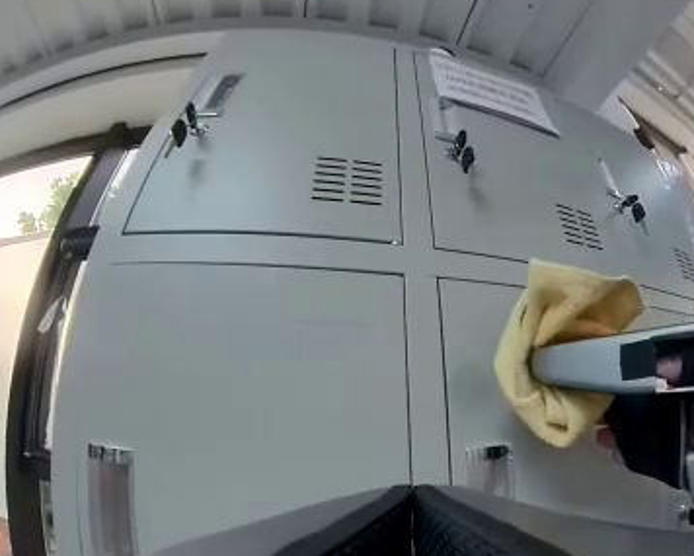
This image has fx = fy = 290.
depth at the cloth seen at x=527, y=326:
16 centimeters
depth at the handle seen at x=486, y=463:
18 centimeters
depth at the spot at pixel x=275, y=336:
22 centimeters
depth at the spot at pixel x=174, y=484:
17 centimeters
